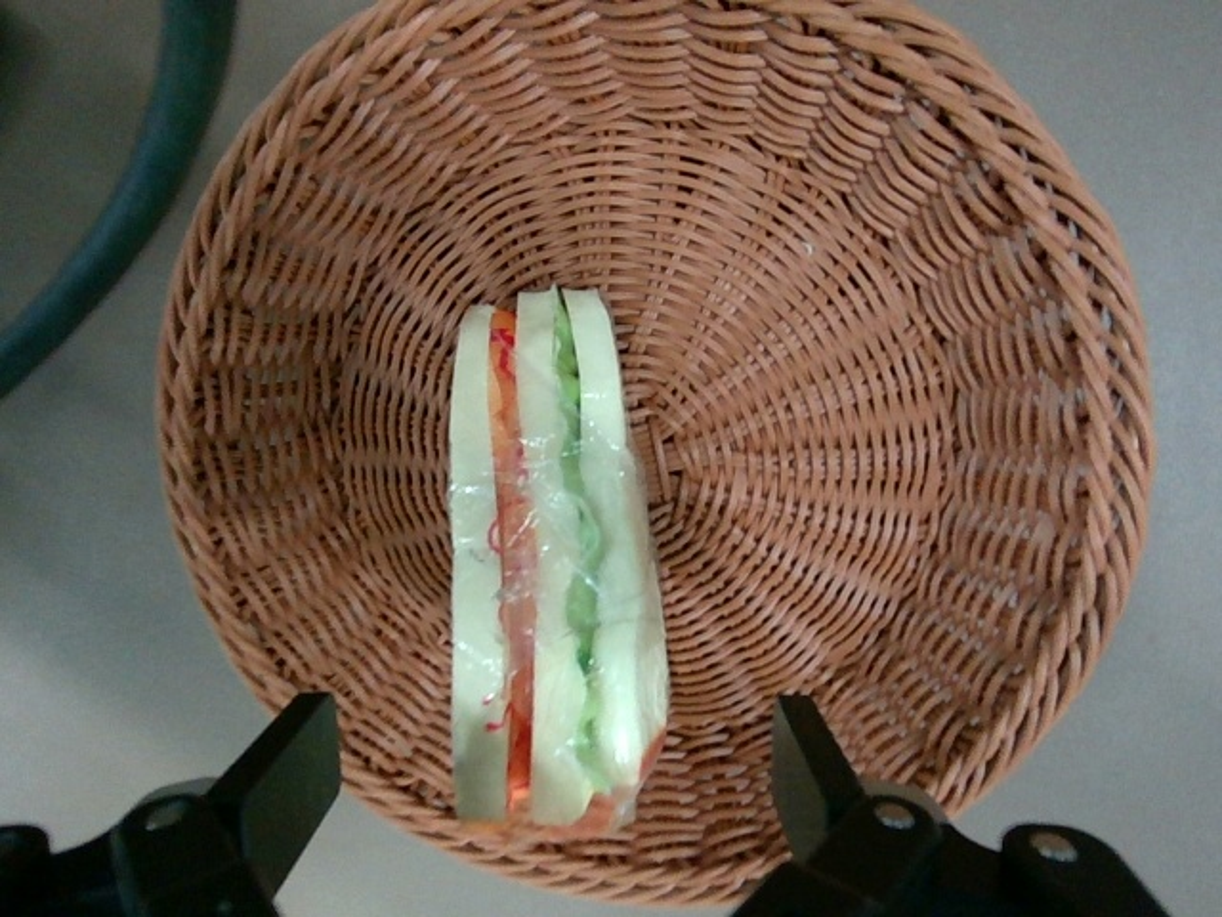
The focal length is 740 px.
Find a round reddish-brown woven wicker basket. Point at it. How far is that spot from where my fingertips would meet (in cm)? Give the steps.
Where the fingertips would meet: pixel (561, 705), depth ≈ 16.3 cm
Round reddish-brown woven wicker basket: pixel (917, 383), depth ≈ 23.5 cm
Forward = object depth − fingertip depth = 23.5 − 16.3 = 7.2 cm
Right of the fingertips ≈ 10.8 cm
Down from the fingertips ≈ -7.9 cm
Distance = √(forward² + right² + down²) = √(7.2² + 10.8² + (-7.9)²) = 15.2 cm
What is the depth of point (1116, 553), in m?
0.196
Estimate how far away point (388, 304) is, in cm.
25.6
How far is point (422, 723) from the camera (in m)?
0.274
